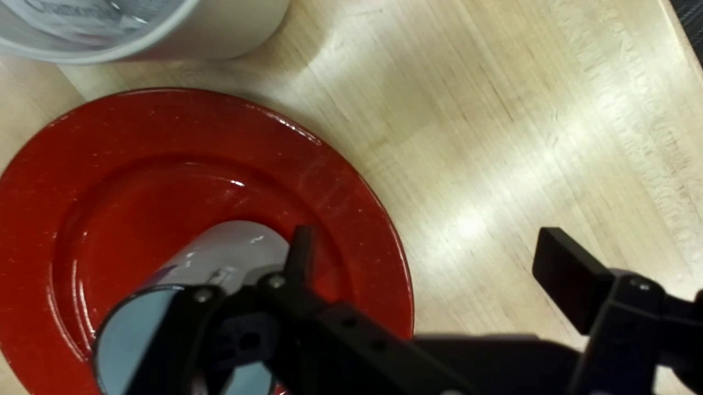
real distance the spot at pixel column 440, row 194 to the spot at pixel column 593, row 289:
11.9 cm.
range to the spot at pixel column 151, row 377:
8.0 cm.
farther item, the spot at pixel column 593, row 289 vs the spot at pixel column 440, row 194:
The spot at pixel column 440, row 194.
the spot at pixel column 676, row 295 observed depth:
24.5 cm.
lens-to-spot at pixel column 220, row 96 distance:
20.9 cm.
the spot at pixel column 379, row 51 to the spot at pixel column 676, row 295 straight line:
23.0 cm.
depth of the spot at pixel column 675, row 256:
23.8 cm.
